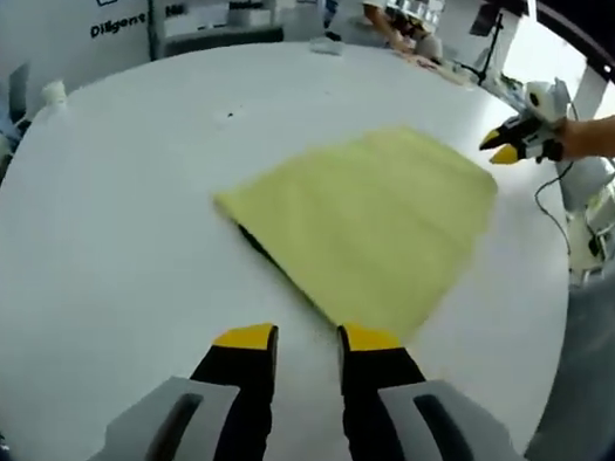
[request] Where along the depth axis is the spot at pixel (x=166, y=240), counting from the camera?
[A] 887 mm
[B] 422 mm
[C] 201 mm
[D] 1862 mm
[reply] C
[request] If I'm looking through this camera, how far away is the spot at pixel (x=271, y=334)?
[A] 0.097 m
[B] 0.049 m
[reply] A
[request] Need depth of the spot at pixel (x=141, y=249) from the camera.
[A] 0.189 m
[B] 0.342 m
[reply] A
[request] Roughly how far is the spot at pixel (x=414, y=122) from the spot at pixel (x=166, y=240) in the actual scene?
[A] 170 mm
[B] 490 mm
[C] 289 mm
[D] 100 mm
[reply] B
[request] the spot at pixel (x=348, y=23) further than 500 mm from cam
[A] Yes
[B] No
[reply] A
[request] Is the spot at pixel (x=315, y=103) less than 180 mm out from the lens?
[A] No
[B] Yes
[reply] A
